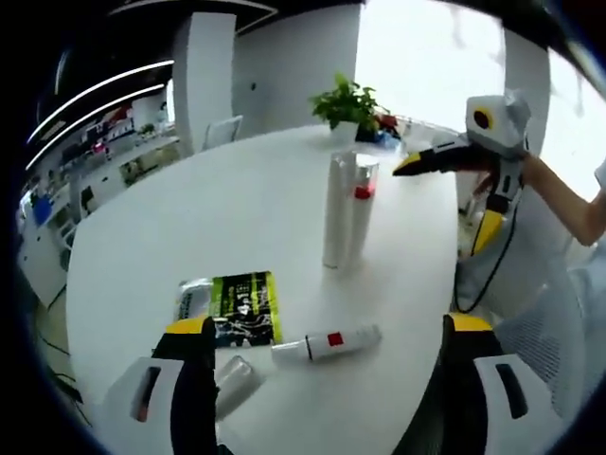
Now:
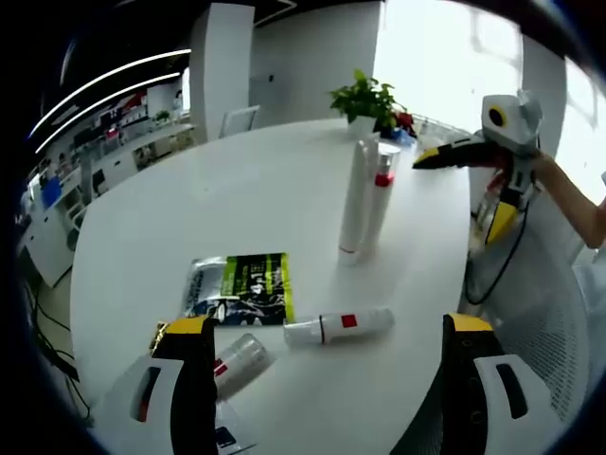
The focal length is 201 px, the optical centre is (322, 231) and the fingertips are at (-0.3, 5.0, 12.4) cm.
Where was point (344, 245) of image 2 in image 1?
[327, 261]
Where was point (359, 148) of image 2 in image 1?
[335, 163]
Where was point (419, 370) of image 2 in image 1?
[410, 382]
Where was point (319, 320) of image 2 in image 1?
[305, 340]
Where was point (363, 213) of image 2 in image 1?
[344, 228]
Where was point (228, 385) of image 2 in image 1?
[223, 405]
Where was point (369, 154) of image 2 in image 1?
[347, 168]
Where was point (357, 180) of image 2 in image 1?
[335, 195]
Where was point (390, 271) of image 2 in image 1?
[375, 285]
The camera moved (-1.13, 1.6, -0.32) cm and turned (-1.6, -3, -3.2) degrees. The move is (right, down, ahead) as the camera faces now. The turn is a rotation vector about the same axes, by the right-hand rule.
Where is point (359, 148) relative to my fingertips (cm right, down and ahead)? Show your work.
In image 1: (335, 163)
Lens distortion: too large to triangulate
Depth ≈ 17.8 cm
Right of the camera ≈ 3.6 cm
Down from the camera ≈ -8.0 cm
Offset = (right, down, depth) − fingertips = (3.6, -8.0, 17.8) − (-0.3, 5.0, 12.4) = (3.9, -13.0, 5.4) cm
Is that point where the fingertips would close? no
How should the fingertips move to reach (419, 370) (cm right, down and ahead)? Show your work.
In image 1: (410, 382)
Lens distortion: too large to triangulate
Depth ≈ 17.1 cm
Right of the camera ≈ 11.4 cm
Down from the camera ≈ 16.0 cm
Offset = (right, down, depth) − fingertips = (11.4, 16.0, 17.1) − (-0.3, 5.0, 12.4) = (11.7, 11.0, 4.7) cm
Is that point where the fingertips would close? no
